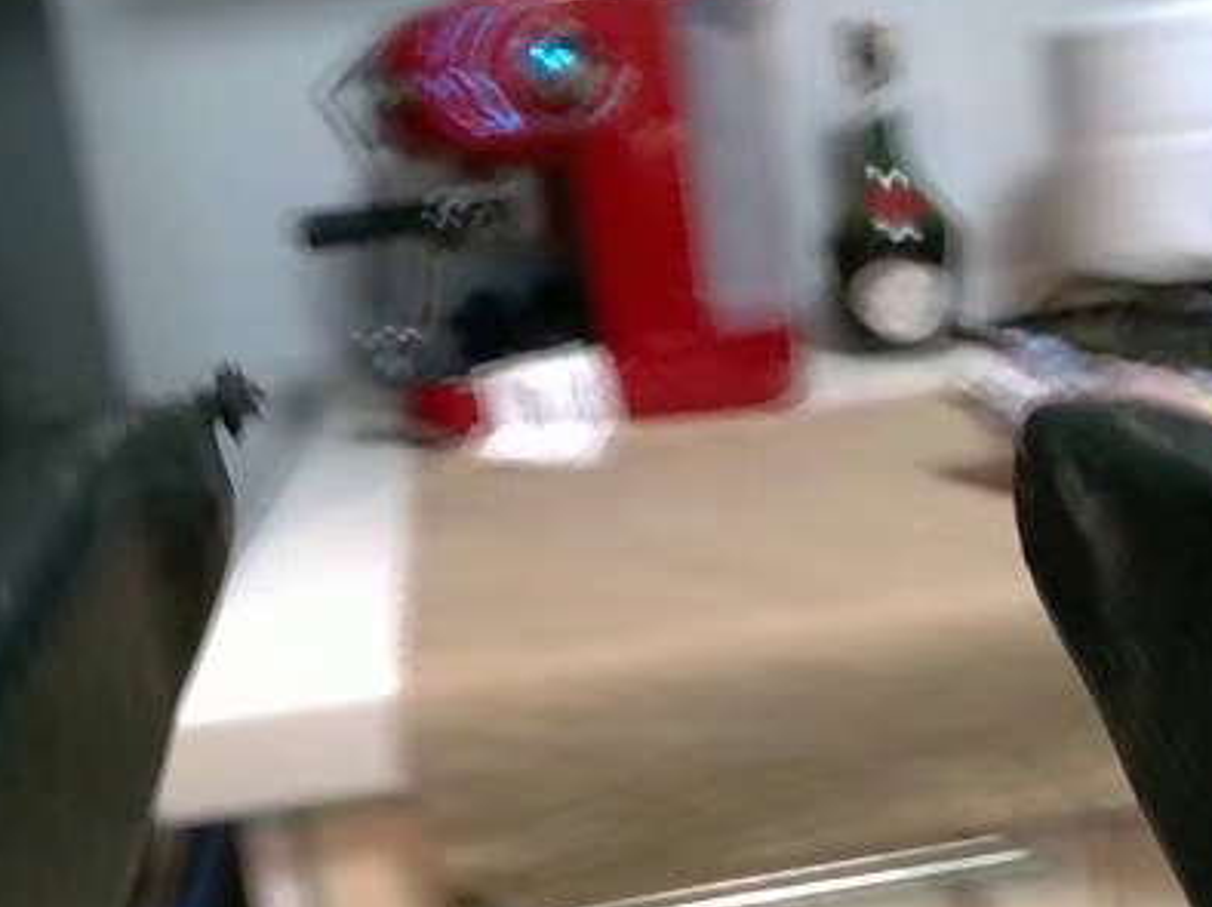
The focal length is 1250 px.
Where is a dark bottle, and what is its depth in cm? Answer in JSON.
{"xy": [893, 247], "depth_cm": 86.6}
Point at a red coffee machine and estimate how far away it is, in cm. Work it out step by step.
Location: (564, 133)
Edge pixels: (304, 220), (779, 179)
Size in the image = sqrt((779 - 304)^2 + (220 - 179)^2) = 477 px
Physical size: about 30.9 cm
Depth = focal length * physical size / size in the image = 1250 * 30.9 / 477 = 81.0 cm
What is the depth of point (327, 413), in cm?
94.5
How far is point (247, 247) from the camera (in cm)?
94.3
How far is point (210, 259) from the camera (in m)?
0.942
